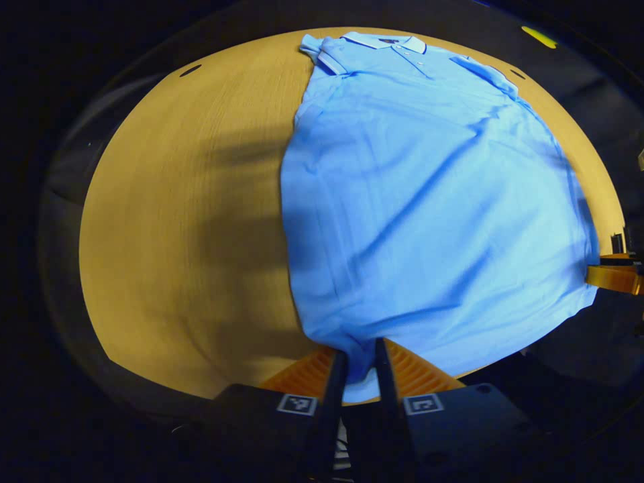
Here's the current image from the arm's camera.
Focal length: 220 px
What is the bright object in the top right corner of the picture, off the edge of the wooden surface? A small yellow strip-like object
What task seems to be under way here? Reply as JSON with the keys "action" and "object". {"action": "folding or spreading out", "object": "light blue shirt"}
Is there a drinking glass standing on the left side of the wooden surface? No, there isn't.
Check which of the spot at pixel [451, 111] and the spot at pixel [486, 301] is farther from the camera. spot at pixel [451, 111]
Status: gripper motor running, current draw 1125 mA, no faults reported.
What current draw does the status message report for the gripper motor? The gripper motor's current draw is reported as 1125 mA.
